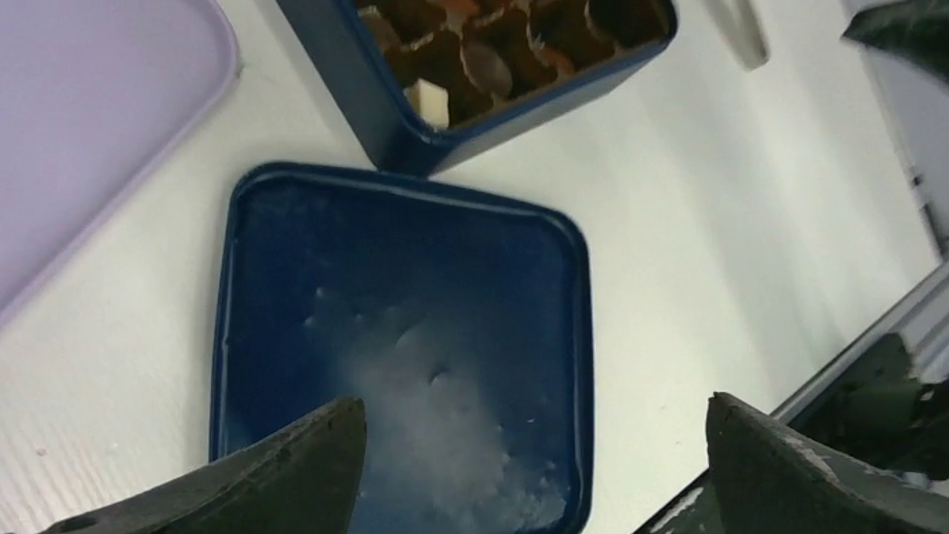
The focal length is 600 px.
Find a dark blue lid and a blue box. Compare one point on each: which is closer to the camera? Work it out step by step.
Dark blue lid: at (404, 283), depth ≈ 29.7 cm
Blue box: at (413, 148), depth ≈ 26.7 cm
Depths: 26.7 < 29.7
Closer: blue box
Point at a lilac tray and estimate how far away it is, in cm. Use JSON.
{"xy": [87, 79], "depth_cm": 24.0}
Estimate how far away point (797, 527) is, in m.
0.096
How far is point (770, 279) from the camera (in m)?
0.436
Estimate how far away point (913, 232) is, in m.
0.540
